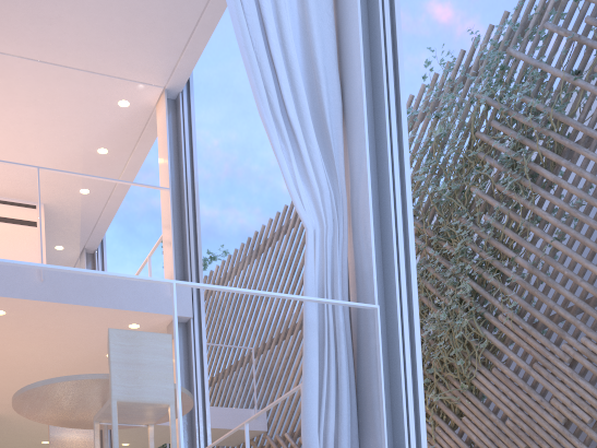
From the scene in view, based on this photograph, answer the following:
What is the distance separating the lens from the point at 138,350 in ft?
8.80

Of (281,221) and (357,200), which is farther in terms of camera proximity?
(281,221)

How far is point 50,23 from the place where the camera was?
4735 mm

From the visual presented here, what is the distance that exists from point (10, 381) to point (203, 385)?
4.90 ft

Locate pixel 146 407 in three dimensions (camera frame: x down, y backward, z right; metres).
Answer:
(0.49, -2.65, -0.44)

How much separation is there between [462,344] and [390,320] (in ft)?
7.50

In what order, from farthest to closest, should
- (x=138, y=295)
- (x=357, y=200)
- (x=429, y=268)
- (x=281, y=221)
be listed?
(x=281, y=221), (x=429, y=268), (x=138, y=295), (x=357, y=200)

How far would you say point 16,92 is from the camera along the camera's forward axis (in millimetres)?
5138

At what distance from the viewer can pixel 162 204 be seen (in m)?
5.09

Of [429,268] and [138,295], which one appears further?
[429,268]

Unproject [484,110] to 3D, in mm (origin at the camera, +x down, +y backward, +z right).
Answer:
(-547, -5623, 1003)

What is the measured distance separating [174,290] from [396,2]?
1317 millimetres

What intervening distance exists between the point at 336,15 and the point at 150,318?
1831 millimetres

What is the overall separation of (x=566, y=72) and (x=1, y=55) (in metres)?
2.73

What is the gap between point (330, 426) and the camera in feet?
9.22

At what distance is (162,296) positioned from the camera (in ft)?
15.4

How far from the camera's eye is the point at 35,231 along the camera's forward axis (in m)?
6.02

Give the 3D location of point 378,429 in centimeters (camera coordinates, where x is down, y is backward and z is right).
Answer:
(59, -279, 25)

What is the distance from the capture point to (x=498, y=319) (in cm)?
506

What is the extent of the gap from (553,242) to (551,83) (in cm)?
83

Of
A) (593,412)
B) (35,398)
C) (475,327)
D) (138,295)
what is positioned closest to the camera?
(35,398)

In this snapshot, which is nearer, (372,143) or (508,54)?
(372,143)

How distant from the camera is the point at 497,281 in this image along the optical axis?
511cm
